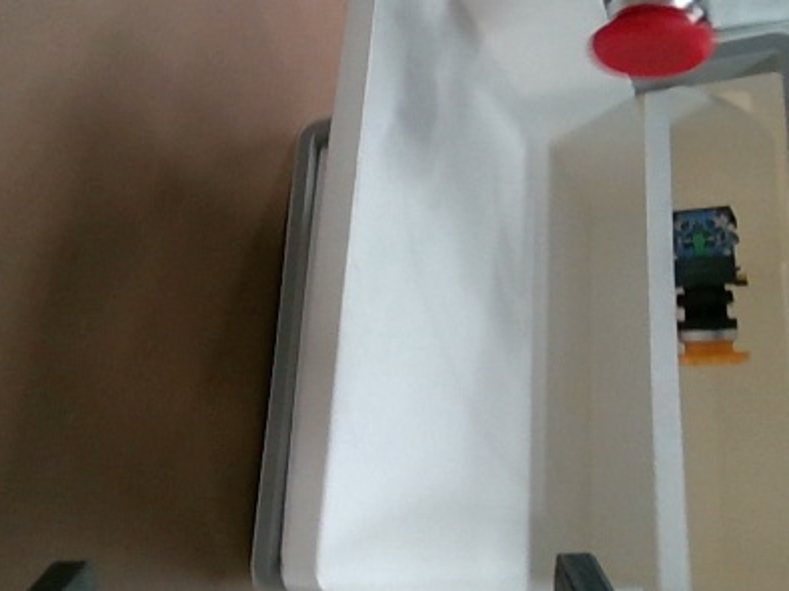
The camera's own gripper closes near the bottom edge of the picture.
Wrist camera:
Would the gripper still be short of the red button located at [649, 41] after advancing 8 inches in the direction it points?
No

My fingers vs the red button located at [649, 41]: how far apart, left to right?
Right by 4.3 inches

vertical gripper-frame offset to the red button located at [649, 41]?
Up by 5.5 inches

